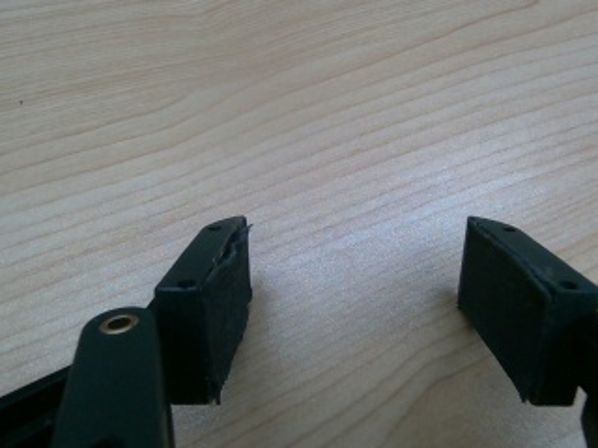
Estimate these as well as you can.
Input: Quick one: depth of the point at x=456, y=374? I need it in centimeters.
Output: Approx. 9.7 centimeters.
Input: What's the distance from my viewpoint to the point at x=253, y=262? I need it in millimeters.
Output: Approx. 115 millimeters.
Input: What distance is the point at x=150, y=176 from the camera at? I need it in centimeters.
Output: Approx. 13.1 centimeters.
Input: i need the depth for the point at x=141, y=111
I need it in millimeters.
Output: Approx. 146 millimeters.
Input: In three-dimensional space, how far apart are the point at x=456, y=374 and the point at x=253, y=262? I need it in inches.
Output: Approx. 2.4 inches.
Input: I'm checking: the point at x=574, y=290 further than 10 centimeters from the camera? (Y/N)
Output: N.
